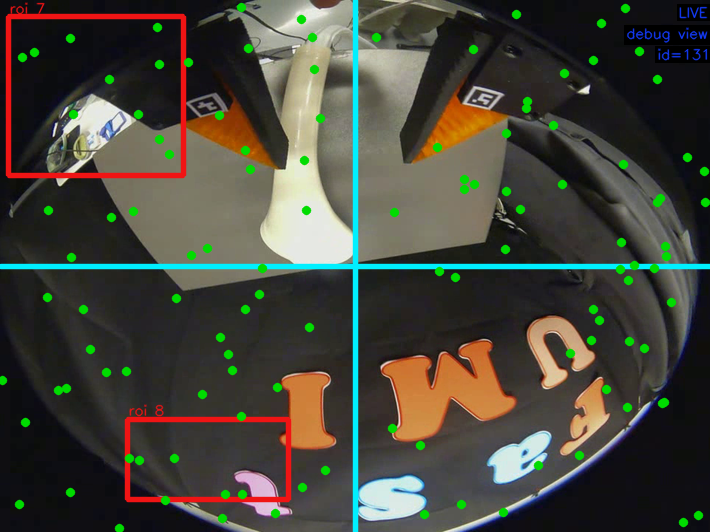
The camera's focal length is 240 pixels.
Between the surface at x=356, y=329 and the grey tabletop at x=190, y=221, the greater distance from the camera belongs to the surface at x=356, y=329.
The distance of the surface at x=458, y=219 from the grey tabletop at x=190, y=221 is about 396 millimetres.
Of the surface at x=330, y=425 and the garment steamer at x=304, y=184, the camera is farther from the surface at x=330, y=425.
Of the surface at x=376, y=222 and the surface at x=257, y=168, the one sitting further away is the surface at x=376, y=222.
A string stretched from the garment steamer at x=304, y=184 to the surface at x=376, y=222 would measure 125 millimetres.
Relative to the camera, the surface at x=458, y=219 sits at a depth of 355 millimetres.
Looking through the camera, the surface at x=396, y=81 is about 170 millimetres away.
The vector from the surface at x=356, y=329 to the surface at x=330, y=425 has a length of 405 millimetres.
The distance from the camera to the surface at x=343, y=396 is 665 millimetres.
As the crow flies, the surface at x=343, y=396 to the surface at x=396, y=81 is 848 millimetres.
